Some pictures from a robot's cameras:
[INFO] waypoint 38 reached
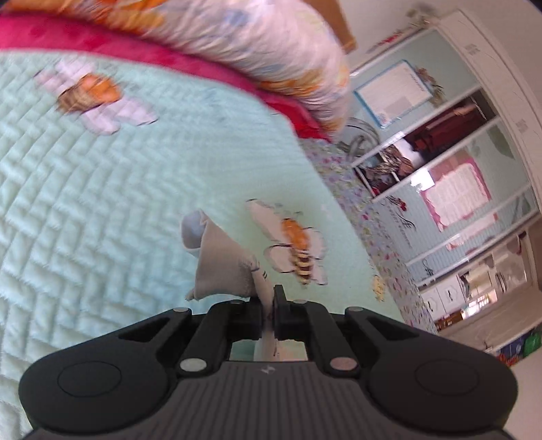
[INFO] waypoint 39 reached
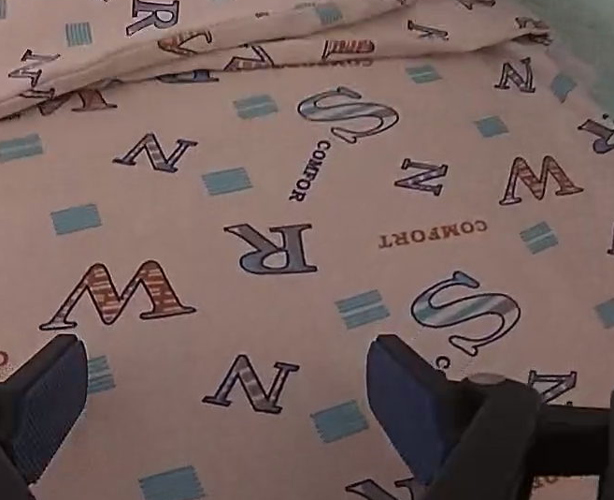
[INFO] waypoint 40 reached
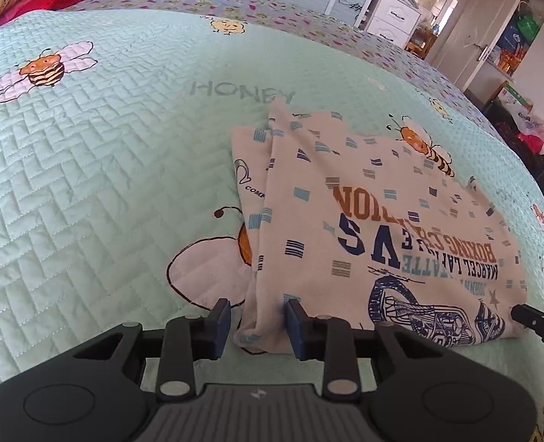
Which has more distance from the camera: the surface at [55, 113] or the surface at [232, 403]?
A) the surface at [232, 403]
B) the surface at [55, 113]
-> B
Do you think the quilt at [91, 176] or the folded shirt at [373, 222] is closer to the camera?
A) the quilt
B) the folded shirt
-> A
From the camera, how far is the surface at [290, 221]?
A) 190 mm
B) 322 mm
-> A
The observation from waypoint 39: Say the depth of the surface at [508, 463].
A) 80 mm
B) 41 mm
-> A
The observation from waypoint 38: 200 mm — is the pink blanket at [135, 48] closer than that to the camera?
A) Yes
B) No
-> B
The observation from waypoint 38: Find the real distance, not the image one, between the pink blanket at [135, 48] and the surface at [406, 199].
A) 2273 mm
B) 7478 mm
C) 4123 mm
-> A
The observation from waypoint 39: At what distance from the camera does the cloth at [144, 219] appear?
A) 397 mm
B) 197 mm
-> B
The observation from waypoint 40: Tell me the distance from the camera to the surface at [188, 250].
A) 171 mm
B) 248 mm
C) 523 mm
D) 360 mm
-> A
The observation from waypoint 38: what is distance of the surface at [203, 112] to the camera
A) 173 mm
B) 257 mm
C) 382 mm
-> C
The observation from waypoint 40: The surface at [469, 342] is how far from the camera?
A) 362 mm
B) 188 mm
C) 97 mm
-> B
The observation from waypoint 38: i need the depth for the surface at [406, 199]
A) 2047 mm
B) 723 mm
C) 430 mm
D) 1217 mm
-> A
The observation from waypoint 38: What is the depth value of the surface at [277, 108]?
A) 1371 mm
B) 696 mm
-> B
